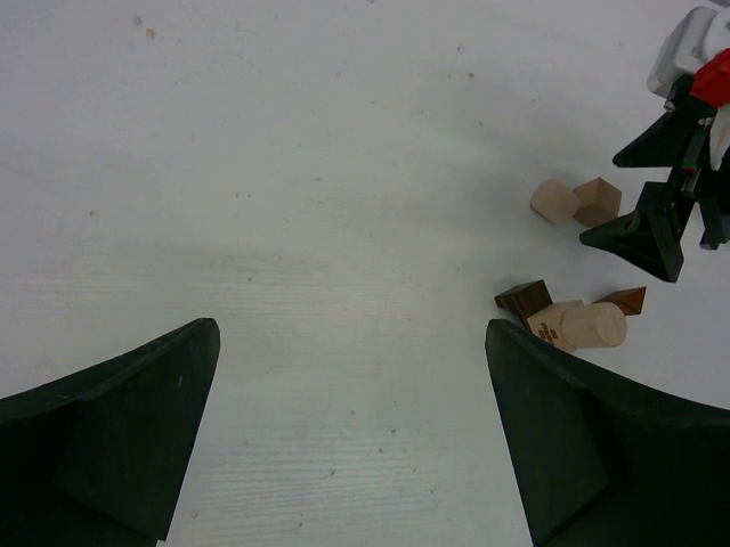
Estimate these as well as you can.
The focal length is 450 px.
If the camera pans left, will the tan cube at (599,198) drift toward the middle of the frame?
no
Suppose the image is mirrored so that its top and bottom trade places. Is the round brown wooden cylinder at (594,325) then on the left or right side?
right
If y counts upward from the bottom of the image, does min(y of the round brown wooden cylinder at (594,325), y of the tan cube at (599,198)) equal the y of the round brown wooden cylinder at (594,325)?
yes
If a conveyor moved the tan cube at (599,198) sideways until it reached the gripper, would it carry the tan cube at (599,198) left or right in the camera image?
left
